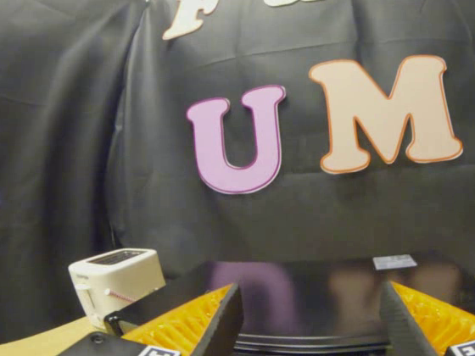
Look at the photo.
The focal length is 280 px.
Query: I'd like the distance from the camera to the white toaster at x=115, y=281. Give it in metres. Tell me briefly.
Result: Close to 0.494 m.
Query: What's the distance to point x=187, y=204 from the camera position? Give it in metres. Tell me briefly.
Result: It's roughly 0.787 m from the lens.
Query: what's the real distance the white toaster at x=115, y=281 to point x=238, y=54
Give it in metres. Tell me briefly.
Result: Close to 0.734 m.
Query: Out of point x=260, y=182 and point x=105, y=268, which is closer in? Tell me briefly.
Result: Point x=105, y=268, by the look of it.
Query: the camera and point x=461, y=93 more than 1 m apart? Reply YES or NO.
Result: NO
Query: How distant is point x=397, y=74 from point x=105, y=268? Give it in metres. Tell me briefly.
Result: 0.824 m or so.
